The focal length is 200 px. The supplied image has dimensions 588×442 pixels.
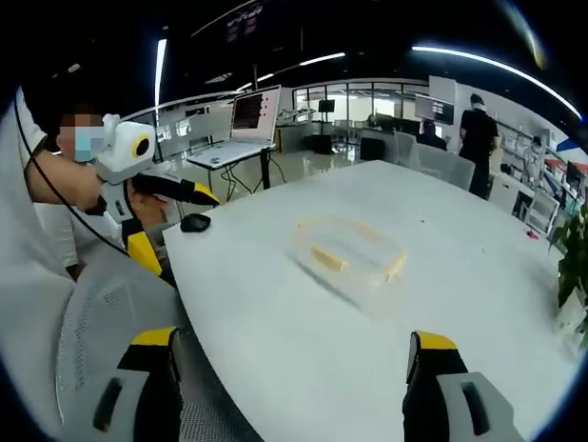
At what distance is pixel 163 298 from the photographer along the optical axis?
0.905 feet

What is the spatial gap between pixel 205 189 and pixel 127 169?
124mm

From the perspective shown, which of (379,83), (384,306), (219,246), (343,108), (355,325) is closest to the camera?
(355,325)

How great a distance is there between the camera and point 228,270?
14.28 inches

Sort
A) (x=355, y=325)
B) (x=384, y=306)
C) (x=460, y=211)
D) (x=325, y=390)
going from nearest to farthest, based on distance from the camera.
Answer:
(x=325, y=390) < (x=355, y=325) < (x=384, y=306) < (x=460, y=211)

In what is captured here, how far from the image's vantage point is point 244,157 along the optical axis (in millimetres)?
645

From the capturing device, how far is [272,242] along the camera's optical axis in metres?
0.43

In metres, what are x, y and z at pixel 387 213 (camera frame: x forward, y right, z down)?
(0.525, 0.265, -0.023)

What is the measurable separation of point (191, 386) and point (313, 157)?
164.40 inches

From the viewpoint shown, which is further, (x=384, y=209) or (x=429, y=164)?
(x=429, y=164)

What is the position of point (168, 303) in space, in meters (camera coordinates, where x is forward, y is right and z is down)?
(0.279, -0.219, 0.140)

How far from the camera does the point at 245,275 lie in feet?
1.14

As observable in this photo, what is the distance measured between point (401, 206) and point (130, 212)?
0.65 m

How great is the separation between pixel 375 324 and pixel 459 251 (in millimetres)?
316

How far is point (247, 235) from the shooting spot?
0.46m

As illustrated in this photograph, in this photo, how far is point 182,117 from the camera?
4.16 metres

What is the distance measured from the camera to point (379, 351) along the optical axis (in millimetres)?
207

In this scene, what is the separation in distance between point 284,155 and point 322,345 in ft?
14.40

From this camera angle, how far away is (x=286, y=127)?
13.623 feet

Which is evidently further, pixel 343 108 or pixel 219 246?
pixel 343 108

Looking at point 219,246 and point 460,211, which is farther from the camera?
point 460,211

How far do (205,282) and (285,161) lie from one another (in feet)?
12.18

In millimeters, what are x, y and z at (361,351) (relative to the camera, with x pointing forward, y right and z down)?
(212, 89, 170)
